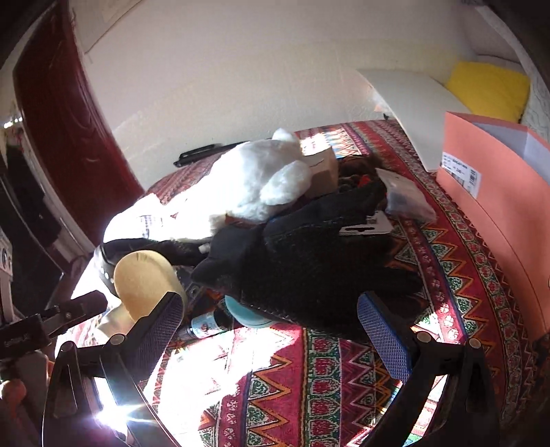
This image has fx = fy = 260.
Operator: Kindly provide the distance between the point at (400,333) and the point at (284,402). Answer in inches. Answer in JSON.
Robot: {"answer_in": 5.5}
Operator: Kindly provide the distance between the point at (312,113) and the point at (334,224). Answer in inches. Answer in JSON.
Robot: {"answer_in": 26.0}
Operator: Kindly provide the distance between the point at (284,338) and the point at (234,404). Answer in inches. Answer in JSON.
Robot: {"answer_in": 3.1}
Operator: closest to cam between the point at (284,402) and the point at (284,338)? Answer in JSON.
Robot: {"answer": "point at (284,402)"}
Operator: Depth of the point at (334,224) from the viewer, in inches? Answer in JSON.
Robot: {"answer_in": 7.7}
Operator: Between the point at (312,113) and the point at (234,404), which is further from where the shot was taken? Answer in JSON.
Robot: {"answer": "point at (312,113)"}
